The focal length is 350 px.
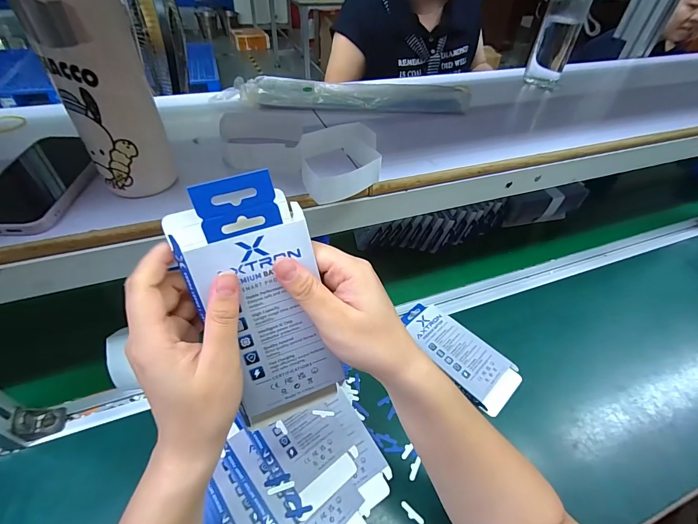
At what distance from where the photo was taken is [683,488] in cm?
38.7

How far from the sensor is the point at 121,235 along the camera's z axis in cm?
29.8

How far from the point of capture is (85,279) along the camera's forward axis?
31.5 centimetres

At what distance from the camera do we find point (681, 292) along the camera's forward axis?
1.923 ft

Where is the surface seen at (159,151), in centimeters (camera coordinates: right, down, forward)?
(-17.2, -10.0, 31.5)

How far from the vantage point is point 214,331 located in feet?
0.693

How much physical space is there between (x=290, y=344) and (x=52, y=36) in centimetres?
26.8

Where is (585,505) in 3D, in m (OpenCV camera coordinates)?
(0.260, 0.267, 0.380)

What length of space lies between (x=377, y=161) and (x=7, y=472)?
504mm

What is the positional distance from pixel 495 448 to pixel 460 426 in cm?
4.5

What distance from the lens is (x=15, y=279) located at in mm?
285

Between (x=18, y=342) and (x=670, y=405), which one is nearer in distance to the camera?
(x=670, y=405)

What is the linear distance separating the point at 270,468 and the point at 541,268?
0.537 metres

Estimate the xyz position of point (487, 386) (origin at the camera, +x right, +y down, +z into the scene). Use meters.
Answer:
(0.179, 0.159, 0.445)

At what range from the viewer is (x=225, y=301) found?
0.702ft

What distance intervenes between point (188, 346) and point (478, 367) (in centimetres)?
37.6

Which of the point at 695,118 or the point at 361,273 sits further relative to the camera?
the point at 695,118

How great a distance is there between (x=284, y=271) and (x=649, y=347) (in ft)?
1.912

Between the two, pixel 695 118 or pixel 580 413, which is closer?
pixel 580 413

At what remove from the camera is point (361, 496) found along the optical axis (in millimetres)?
355

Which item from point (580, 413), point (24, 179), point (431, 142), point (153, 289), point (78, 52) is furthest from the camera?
point (431, 142)

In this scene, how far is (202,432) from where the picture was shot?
0.210 meters

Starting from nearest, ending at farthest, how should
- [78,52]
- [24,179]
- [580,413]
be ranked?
[78,52]
[24,179]
[580,413]
